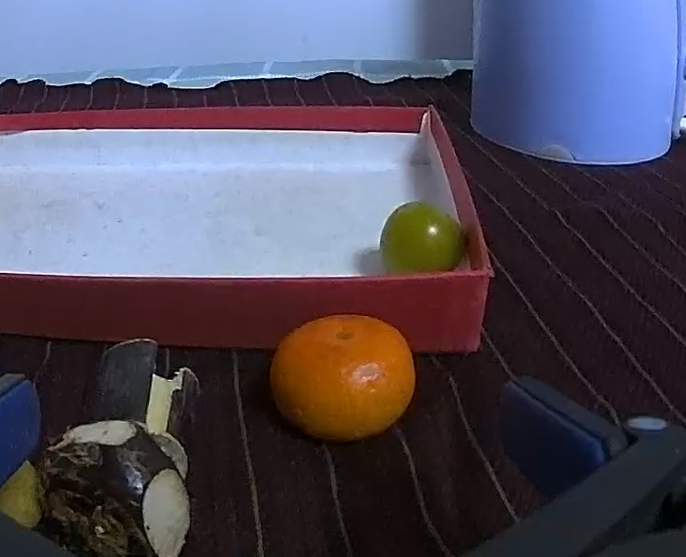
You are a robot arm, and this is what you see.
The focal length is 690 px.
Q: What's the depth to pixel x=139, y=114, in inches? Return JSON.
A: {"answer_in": 15.6}
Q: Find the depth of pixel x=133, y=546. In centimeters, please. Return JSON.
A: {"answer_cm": 15.2}
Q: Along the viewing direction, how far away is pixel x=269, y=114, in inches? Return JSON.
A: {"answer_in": 15.6}
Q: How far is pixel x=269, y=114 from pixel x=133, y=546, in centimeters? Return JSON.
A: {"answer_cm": 29.2}
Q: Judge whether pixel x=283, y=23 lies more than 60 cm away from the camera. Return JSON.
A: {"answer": true}
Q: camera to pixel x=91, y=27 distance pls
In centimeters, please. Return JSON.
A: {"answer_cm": 90.9}
